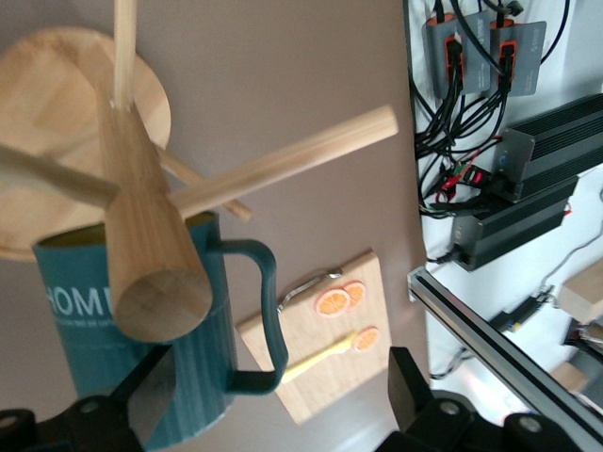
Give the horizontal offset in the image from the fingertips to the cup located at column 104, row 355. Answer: left: 2.6 in
